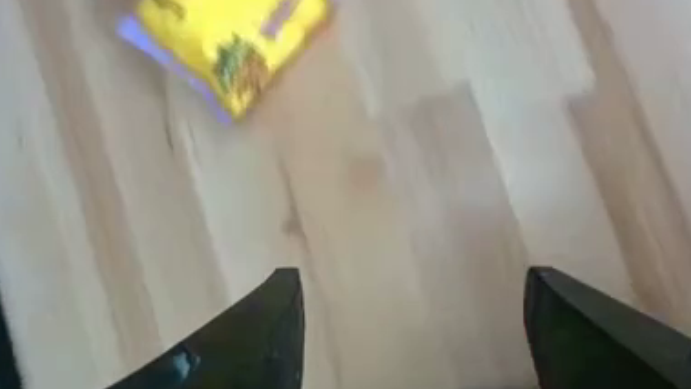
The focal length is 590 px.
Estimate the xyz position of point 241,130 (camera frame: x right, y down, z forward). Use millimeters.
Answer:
(-46, -29, 271)

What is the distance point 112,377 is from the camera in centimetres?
30.2

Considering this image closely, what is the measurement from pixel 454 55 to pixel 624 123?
0.069 m

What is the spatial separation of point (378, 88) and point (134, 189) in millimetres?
133

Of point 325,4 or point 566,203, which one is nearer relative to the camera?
point 566,203

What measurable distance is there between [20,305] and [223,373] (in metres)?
0.304

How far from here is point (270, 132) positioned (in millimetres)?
265

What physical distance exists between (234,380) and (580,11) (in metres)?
0.199

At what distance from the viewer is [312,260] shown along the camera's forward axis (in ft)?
0.847

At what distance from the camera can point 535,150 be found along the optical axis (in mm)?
222

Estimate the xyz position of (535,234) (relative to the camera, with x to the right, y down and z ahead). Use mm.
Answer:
(72, 15, 222)

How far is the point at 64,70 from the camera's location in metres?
0.310

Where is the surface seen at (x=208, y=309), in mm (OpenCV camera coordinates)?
(-63, 53, 279)

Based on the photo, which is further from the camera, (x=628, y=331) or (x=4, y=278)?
(x=4, y=278)

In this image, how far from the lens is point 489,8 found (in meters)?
0.228

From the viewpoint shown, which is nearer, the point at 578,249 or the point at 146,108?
the point at 578,249

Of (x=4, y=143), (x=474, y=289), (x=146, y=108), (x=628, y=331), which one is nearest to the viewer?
(x=628, y=331)

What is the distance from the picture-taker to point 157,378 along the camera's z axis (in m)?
0.066

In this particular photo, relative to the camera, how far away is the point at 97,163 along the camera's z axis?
0.993 ft

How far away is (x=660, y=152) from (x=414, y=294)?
10.7cm

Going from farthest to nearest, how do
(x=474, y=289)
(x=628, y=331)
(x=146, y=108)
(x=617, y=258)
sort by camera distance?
(x=146, y=108), (x=474, y=289), (x=617, y=258), (x=628, y=331)

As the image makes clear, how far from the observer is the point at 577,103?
21.6 centimetres

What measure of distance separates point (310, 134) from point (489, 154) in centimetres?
7.7
